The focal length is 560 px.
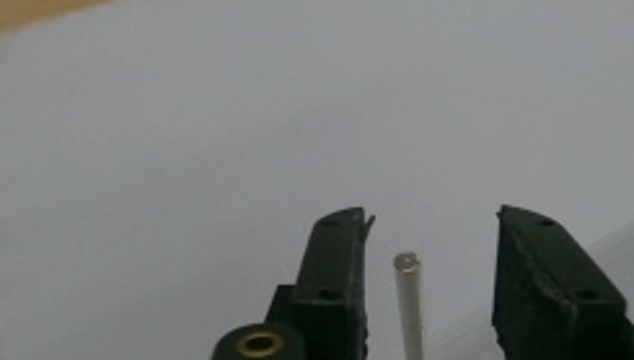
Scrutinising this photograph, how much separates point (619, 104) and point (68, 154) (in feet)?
0.78

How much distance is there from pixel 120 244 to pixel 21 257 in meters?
0.03

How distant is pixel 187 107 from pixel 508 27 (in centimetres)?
15.9

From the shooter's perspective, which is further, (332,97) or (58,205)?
(332,97)

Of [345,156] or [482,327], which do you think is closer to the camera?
[482,327]

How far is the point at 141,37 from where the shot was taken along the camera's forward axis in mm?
281

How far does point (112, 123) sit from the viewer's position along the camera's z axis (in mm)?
249

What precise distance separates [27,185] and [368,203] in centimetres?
13.3

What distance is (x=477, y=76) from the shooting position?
258mm

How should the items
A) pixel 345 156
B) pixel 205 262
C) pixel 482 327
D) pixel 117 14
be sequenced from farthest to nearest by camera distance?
pixel 117 14 → pixel 345 156 → pixel 205 262 → pixel 482 327

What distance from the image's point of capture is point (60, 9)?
0.30 m

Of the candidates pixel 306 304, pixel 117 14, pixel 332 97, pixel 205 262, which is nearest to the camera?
pixel 306 304

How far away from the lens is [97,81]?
264 mm

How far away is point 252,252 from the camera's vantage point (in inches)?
8.14

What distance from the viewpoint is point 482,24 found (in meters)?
0.28

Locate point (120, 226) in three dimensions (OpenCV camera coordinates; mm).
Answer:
(-72, 18, 216)

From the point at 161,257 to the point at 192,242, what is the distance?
0.47 inches

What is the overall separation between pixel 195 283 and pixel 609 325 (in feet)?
0.51

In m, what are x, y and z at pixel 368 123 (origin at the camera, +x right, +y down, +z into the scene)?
(0.023, -0.024, 0.243)

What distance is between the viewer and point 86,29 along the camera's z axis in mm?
286

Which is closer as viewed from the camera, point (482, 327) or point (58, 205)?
point (482, 327)

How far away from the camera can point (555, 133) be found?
9.25 inches

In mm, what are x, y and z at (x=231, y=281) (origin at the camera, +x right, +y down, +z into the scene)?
(-30, 36, 200)
